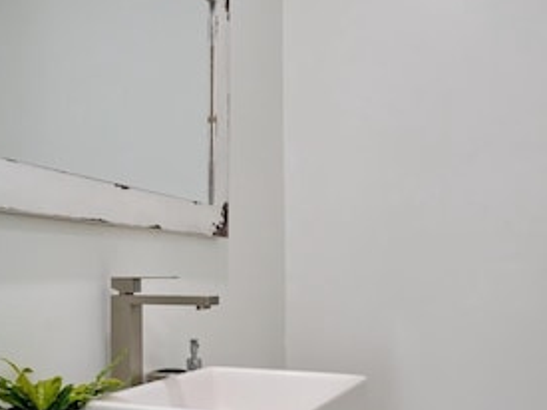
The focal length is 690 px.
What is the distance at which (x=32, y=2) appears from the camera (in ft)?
3.63

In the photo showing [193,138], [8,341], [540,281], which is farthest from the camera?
[540,281]

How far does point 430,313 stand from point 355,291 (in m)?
0.23

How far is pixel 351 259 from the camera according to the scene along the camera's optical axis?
214cm

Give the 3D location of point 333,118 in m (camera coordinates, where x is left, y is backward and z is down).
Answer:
(-0.18, -2.19, -0.26)

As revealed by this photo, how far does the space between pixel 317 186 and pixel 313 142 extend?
14 cm

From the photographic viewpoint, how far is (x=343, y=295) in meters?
2.14

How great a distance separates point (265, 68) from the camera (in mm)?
2111

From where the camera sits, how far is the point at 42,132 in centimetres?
109

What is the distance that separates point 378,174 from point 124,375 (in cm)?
116

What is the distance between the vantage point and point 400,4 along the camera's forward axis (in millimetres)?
2151

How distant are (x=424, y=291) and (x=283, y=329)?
17.4 inches

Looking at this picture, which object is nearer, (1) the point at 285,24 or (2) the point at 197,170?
(2) the point at 197,170

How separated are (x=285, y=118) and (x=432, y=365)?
874 mm

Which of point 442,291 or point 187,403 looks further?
point 442,291

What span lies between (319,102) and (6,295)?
4.65 feet

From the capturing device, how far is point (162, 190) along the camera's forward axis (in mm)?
1436

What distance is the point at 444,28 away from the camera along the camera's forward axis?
6.90ft

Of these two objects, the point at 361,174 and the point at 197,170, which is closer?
the point at 197,170

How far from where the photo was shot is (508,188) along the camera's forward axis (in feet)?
6.62

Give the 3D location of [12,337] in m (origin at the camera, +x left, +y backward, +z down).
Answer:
(0.39, -0.98, 0.20)

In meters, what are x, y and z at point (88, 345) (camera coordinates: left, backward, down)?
(0.32, -1.17, 0.25)

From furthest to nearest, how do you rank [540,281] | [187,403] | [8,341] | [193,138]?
[540,281]
[193,138]
[187,403]
[8,341]
